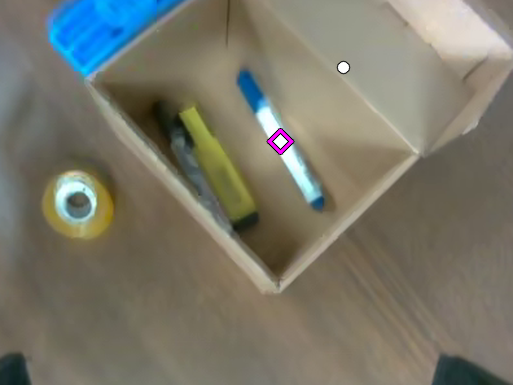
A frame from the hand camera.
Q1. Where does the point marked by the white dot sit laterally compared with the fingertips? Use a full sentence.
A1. Centering the tool tip on the point marked by the white dot calls for a sideways translation of 2.9 inches right.

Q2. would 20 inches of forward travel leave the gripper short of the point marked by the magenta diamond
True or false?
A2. false

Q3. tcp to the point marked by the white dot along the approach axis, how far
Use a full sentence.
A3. Moving straight along its axis, the tool tip reaches the level of the point marked by the white dot after 9.5 inches.

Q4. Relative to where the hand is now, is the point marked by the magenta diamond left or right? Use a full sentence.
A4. Aligning the TCP with the point marked by the magenta diamond requires a shift to the right.

